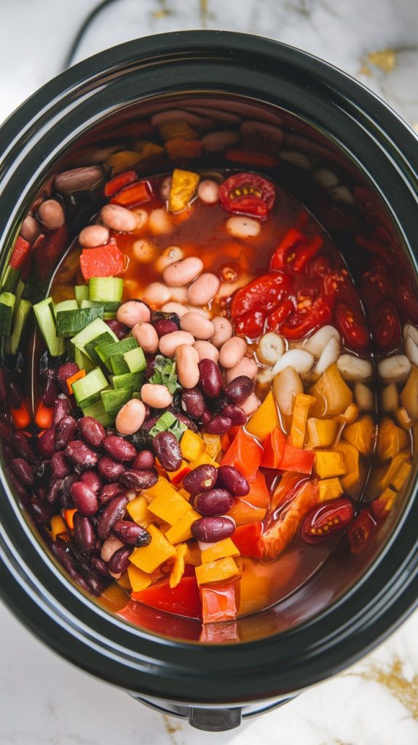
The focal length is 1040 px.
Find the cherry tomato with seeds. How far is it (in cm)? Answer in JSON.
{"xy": [327, 520], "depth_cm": 50.3}
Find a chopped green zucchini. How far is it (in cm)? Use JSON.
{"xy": [49, 327], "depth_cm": 52.2}
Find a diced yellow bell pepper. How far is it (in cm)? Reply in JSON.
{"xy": [330, 393], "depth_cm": 52.1}
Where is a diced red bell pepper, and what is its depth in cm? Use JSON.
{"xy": [172, 597], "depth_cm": 49.2}
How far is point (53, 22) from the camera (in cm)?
55.5
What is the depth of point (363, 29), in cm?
56.0
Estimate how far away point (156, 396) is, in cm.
49.7
